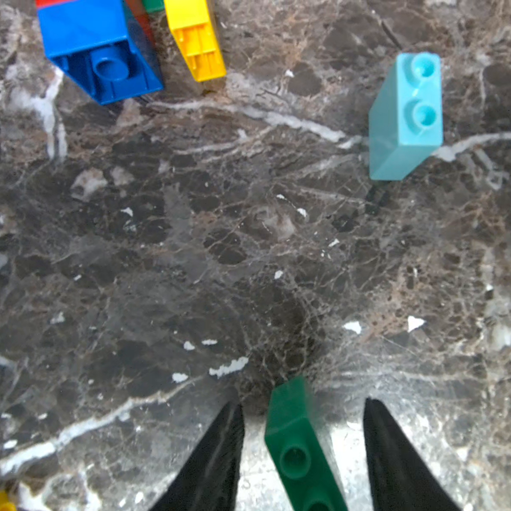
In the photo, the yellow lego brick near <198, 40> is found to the left of the gripper.
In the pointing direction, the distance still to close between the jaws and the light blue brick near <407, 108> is 48 millimeters.
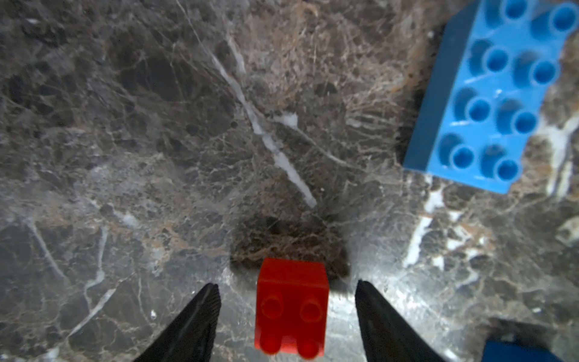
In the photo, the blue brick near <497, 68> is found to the right of the gripper.
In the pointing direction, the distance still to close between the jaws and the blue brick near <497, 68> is 16 millimeters.
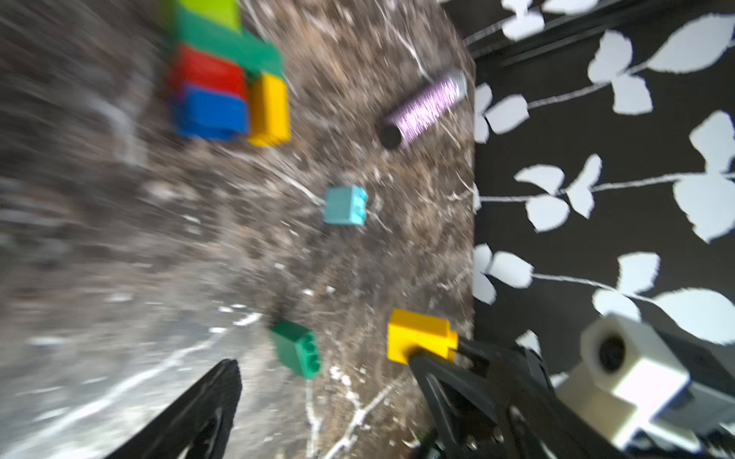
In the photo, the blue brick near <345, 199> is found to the left of the gripper.
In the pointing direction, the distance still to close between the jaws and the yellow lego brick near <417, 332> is 59 millimeters.
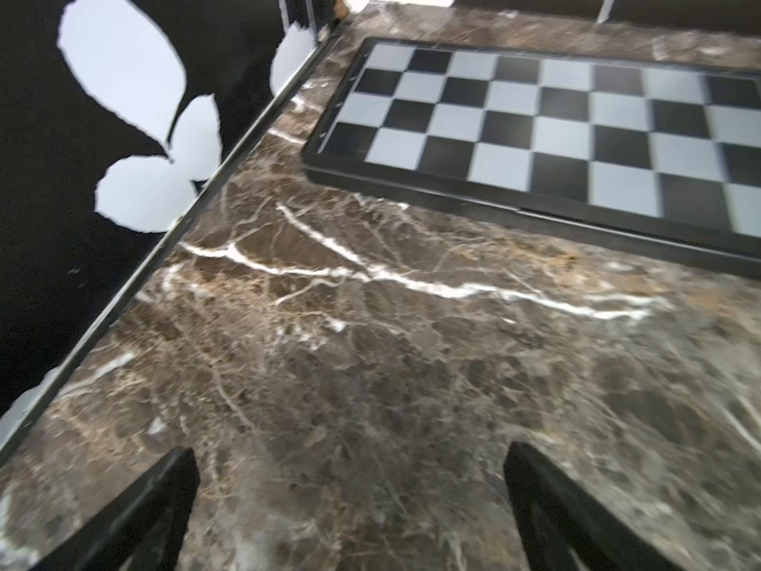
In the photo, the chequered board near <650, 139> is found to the right of the gripper.
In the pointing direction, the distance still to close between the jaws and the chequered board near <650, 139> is 138 millimeters.
